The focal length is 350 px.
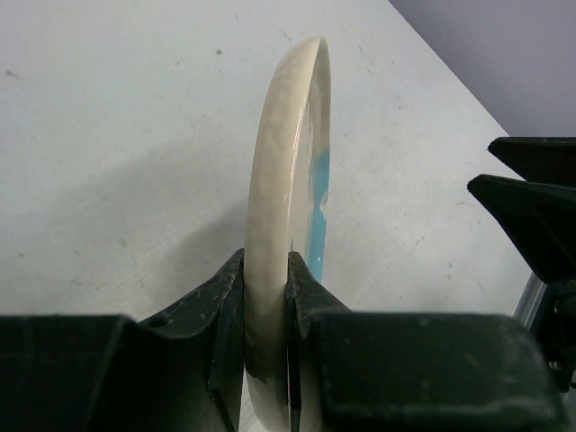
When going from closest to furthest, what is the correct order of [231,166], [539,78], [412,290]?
[231,166] → [412,290] → [539,78]

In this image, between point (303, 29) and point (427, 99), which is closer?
point (303, 29)

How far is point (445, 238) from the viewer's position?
452mm

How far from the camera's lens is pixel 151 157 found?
12.90 inches

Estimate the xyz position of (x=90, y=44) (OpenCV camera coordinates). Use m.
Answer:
(-0.189, -0.173, 0.346)

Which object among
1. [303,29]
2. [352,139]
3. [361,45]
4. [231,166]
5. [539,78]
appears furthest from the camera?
[539,78]

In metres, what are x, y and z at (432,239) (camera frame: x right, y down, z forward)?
(0.189, 0.026, 0.440)

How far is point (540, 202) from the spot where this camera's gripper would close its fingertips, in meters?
0.171

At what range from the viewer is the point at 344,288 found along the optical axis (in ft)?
1.185

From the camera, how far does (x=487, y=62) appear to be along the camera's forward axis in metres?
0.622

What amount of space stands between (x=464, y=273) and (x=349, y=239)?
0.564ft

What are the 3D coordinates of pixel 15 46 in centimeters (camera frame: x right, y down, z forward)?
(-23.9, -15.5, 31.4)

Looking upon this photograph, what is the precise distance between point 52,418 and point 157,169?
31.9 cm

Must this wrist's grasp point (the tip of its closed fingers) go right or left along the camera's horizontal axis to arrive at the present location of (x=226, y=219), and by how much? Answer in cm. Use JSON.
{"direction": "left", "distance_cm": 4.7}

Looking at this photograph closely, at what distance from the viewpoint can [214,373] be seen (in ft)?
0.208

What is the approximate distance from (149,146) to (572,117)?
2.193ft

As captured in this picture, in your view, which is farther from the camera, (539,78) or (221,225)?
(539,78)

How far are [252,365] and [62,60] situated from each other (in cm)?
35.2

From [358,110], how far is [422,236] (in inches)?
7.34

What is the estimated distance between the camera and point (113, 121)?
1.069 feet

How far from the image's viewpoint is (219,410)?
72mm

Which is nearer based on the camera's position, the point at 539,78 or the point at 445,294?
the point at 445,294

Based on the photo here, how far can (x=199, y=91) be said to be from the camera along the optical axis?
37.9 centimetres

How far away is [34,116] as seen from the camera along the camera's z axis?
298mm

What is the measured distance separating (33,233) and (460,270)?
45.2 cm

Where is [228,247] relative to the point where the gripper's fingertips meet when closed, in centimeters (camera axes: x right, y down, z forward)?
(-4.4, 1.0, 17.7)

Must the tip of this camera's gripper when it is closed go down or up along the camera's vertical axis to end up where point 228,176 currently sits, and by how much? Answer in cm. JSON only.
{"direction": "up", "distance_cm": 5.9}
